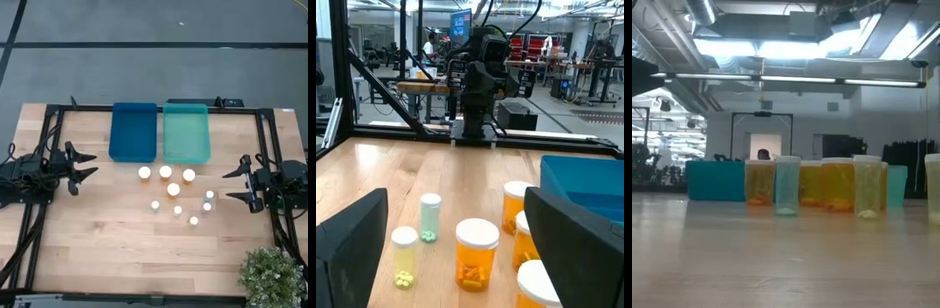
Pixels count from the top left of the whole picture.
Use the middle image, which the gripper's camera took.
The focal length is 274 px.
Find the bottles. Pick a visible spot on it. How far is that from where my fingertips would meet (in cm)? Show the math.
Where the fingertips would meet: at (463, 200), depth ≈ 10.9 cm
Bottles: at (475, 251), depth ≈ 26.8 cm
Ahead = object depth - fingertip depth = 26.8 - 10.9 = 15.9 cm
Right of the fingertips ≈ 2.8 cm
Down from the fingertips ≈ 7.7 cm
Straight-line distance = √(ahead² + right² + down²) = √(15.9² + 2.8² + 7.7²) = 17.9 cm
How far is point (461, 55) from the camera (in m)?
0.56
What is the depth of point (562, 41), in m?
3.90
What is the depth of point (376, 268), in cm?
8.9
